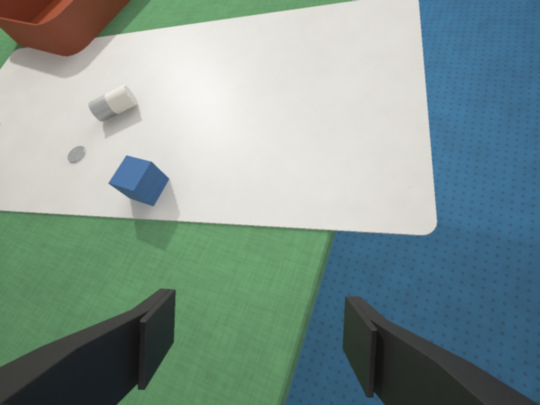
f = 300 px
How much further from the camera does pixel (481, 202) appear to be than the battery @ (112, 103)? Use inches.
19.3in
quick q: the block @ (139, 180) under 20in from the cam?
yes
Please compute the straight-line distance between the block @ (139, 180) and the coin @ (76, 154). Use inches.
5.8in
